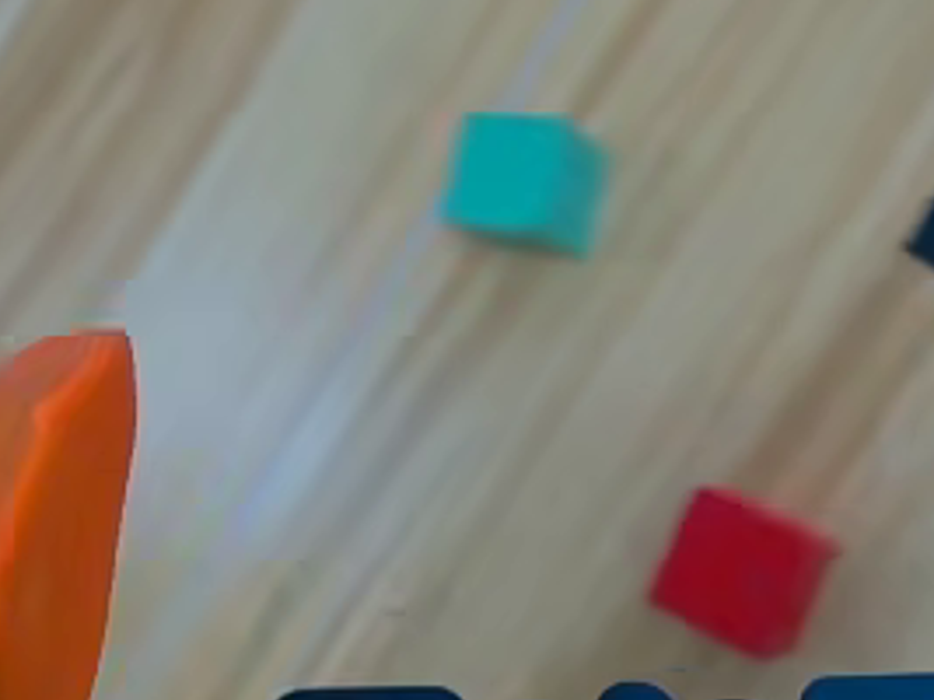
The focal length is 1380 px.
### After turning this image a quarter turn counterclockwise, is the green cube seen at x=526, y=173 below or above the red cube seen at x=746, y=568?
below

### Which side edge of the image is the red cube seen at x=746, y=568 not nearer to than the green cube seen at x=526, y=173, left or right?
left

